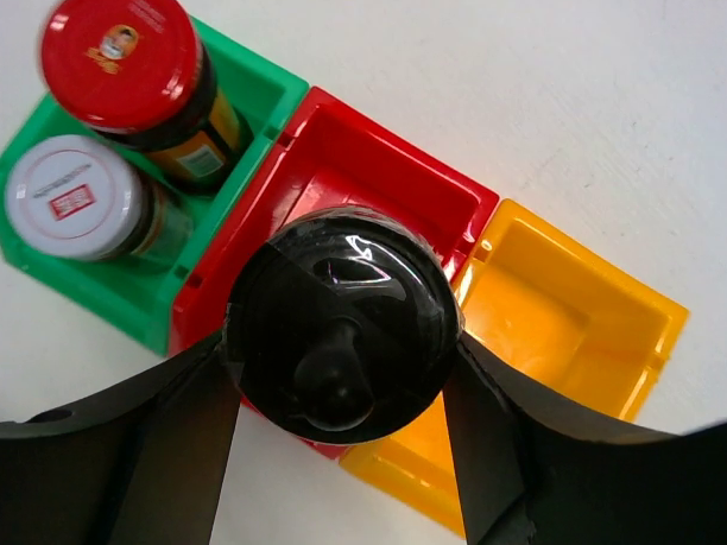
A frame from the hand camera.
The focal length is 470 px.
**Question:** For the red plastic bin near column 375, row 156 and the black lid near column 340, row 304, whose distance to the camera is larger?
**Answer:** Probably the red plastic bin.

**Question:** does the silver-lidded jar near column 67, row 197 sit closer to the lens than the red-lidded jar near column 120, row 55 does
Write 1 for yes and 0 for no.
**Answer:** 0

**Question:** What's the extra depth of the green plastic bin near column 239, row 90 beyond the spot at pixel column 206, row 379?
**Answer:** Around 17.3 centimeters, I think.

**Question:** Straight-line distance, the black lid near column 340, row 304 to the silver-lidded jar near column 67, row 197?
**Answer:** My estimate is 18.3 centimeters.

